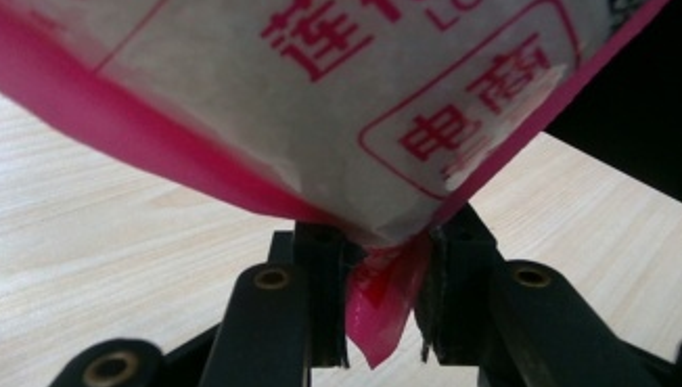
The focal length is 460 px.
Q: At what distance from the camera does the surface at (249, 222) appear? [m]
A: 0.195 meters.
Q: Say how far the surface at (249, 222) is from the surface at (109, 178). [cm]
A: 6.6 centimeters.
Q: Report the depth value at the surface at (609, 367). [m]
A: 0.054 meters.
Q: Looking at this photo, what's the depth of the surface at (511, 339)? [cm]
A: 6.5 centimeters.
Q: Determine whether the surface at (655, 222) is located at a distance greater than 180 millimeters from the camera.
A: Yes.
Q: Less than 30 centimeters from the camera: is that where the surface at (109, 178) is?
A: Yes.
